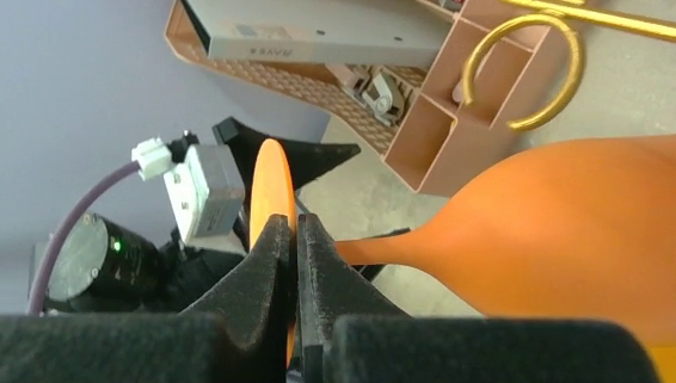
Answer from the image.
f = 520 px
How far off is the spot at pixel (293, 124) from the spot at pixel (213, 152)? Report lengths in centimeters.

approx 51.3 cm

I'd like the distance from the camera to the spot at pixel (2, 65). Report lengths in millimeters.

About 572 mm.

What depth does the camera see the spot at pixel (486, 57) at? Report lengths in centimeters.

Close to 49.6 cm.

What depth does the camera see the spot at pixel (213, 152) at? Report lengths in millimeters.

That's 293 mm.

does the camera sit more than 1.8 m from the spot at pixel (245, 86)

No.

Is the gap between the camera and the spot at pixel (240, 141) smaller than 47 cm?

Yes.

